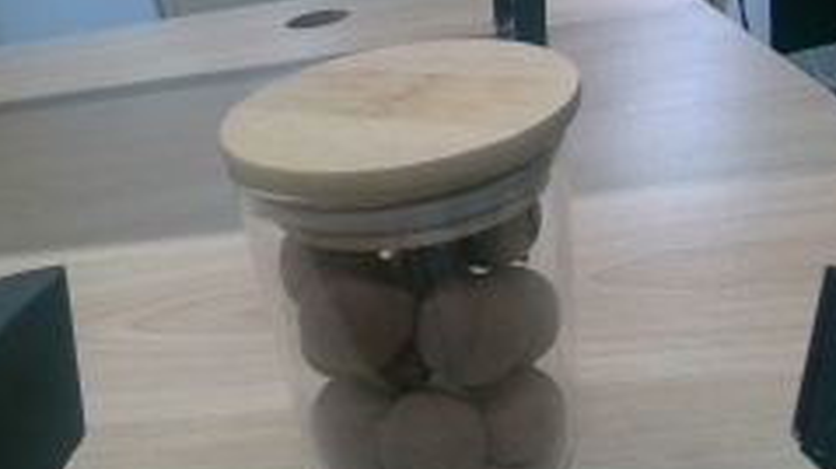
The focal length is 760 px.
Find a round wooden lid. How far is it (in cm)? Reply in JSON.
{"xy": [400, 124], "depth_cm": 13.6}
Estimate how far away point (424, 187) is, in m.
0.124
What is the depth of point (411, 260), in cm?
13.1
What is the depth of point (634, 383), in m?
0.186
